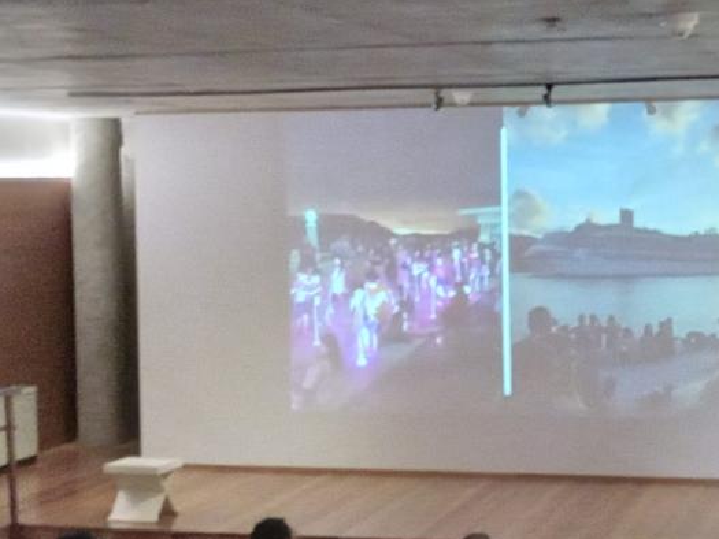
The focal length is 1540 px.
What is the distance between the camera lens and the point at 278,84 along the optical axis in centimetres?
851

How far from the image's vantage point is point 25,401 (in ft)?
36.0

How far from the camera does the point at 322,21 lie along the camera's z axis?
5.59 metres

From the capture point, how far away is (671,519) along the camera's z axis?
8.44 metres

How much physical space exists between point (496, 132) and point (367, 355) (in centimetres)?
173

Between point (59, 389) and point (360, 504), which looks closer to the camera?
point (360, 504)

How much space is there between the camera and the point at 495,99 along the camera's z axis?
9.64m

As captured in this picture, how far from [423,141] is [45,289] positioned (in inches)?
129

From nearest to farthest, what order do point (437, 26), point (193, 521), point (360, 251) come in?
1. point (437, 26)
2. point (193, 521)
3. point (360, 251)

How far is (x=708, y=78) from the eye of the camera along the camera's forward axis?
322 inches

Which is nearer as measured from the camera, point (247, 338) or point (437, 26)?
point (437, 26)

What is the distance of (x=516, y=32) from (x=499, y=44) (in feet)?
1.49

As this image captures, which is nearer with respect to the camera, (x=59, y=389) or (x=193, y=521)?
(x=193, y=521)

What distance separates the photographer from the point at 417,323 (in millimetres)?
10200

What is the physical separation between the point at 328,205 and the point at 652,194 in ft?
7.17

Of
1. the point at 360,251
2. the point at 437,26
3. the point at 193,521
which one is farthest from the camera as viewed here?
the point at 360,251

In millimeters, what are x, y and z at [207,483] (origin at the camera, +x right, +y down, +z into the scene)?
(-981, 1386, 10006)

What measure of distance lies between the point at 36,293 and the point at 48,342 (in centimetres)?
40

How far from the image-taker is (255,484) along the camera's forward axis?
994 centimetres

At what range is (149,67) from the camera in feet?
24.3

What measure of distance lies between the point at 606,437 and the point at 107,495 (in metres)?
3.14

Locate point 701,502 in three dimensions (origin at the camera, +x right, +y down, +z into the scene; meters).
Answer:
(2.00, 1.36, 8.90)

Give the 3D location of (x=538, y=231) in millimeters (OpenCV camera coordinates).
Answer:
(1151, -242, 9859)
